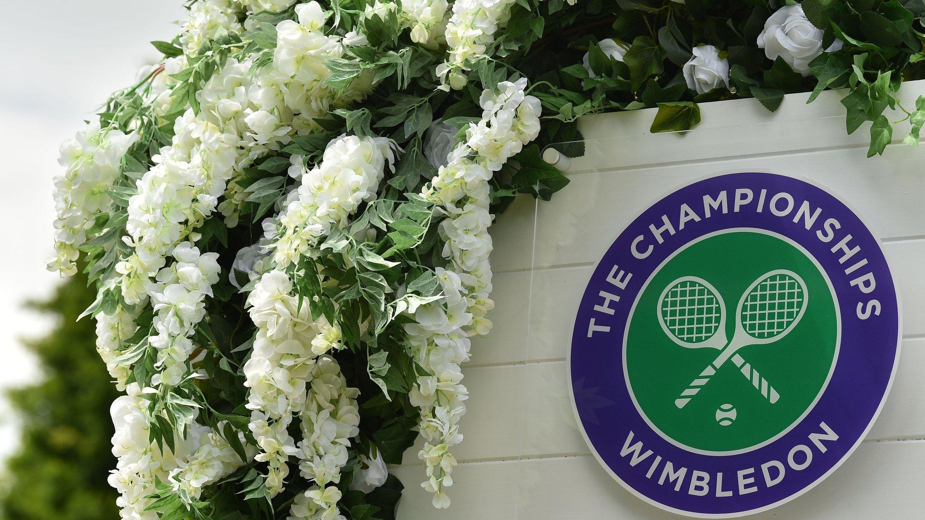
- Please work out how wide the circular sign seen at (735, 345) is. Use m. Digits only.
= 0.58
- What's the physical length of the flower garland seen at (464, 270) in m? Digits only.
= 0.71
